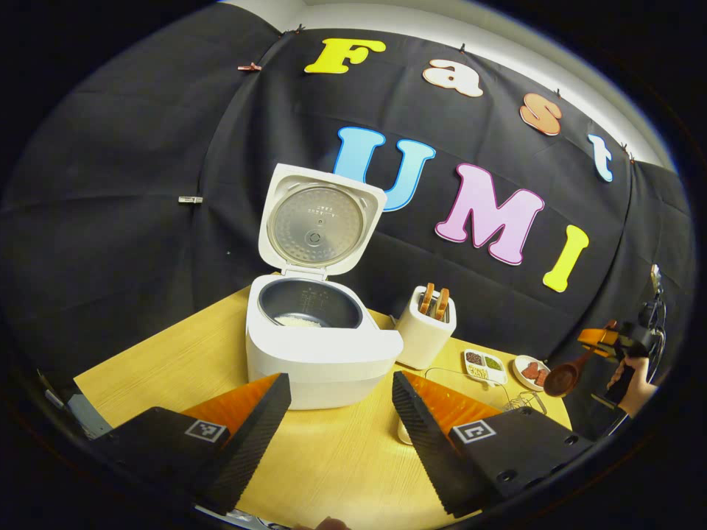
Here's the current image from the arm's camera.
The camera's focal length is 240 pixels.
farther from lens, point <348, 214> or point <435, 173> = point <435, 173>
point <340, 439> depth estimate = 296 mm
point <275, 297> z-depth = 466 mm
